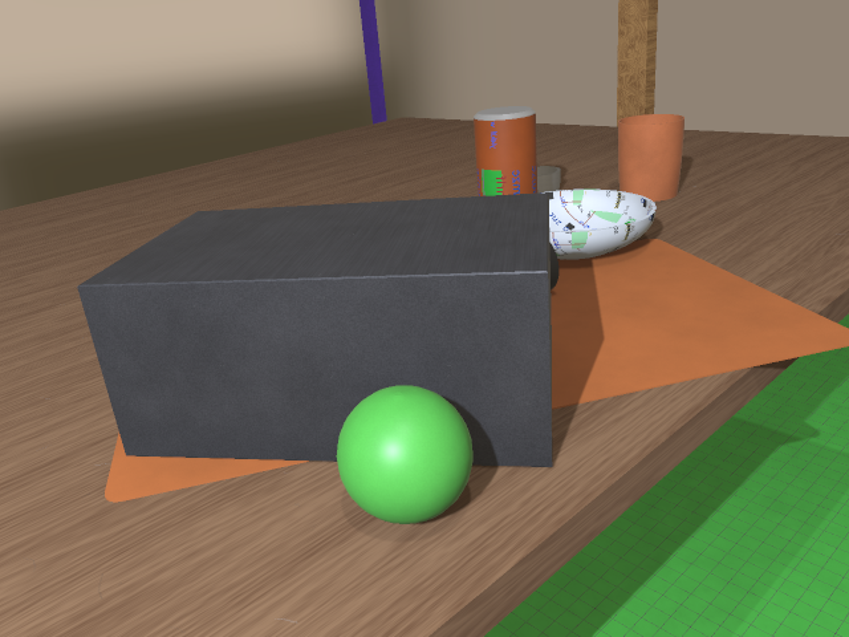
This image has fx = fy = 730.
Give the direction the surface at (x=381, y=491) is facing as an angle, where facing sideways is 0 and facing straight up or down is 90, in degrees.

around 1 deg

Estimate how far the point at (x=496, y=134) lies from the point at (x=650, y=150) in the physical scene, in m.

around 0.187 m

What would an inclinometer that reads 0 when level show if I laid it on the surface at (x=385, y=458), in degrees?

around 62 deg

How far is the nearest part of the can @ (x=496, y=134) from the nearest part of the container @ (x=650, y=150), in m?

around 0.112 m

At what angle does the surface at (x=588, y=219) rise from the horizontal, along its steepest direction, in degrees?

around 34 deg

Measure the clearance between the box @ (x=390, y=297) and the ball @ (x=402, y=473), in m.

around 0.004 m

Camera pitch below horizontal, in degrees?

around 23 deg

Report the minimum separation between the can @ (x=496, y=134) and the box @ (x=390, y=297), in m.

around 0.298 m

